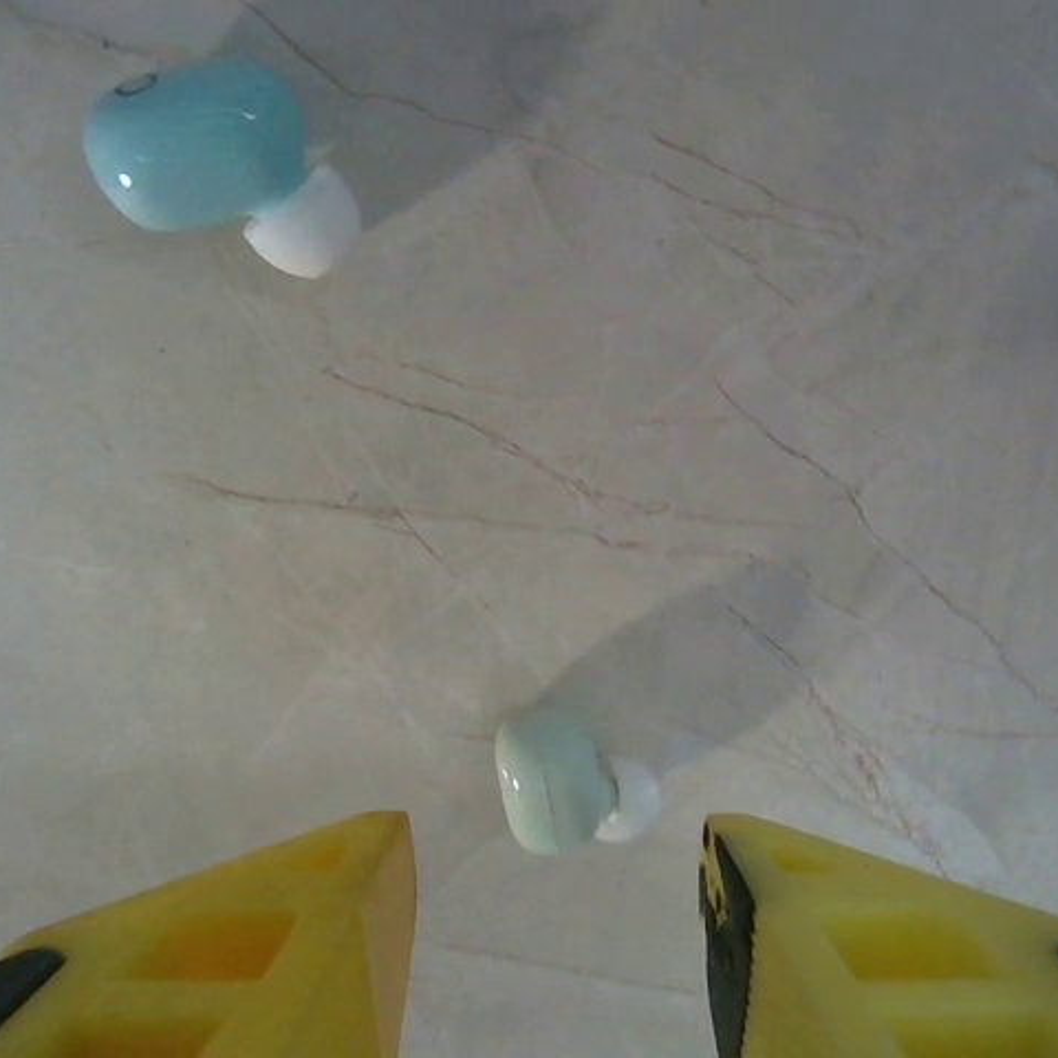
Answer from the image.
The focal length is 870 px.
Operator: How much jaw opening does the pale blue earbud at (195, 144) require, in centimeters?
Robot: 1.7
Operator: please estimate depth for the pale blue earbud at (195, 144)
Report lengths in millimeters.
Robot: 84
